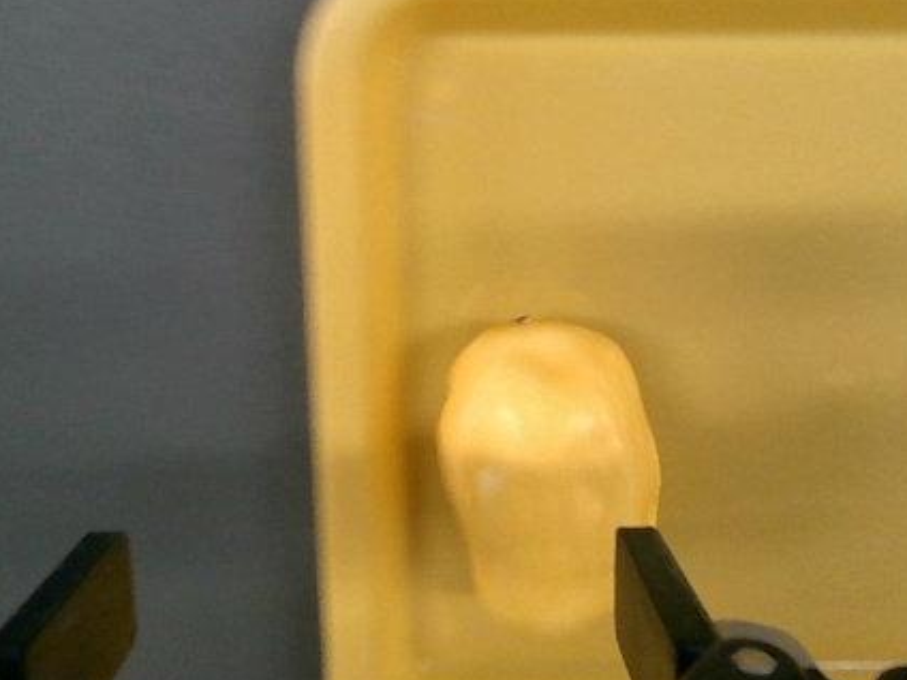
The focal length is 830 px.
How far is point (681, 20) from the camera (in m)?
0.24
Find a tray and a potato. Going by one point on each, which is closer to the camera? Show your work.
Tray: pixel (809, 174), depth ≈ 24.9 cm
Potato: pixel (548, 465), depth ≈ 20.2 cm
Depths: 20.2 < 24.9
Closer: potato
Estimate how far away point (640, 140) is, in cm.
24.8
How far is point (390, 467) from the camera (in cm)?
25.9
